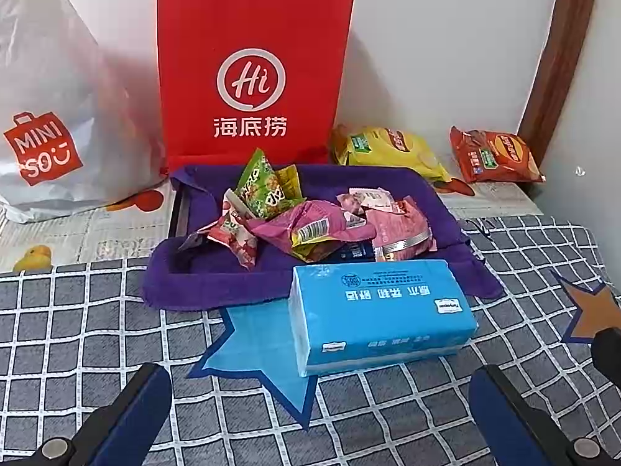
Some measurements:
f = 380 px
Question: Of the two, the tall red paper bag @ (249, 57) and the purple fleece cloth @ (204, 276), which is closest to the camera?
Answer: Should be the purple fleece cloth.

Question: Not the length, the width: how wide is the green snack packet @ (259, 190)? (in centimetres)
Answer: Approximately 5.0 centimetres.

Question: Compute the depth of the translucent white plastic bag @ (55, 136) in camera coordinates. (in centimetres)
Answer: Its depth is about 35.6 centimetres.

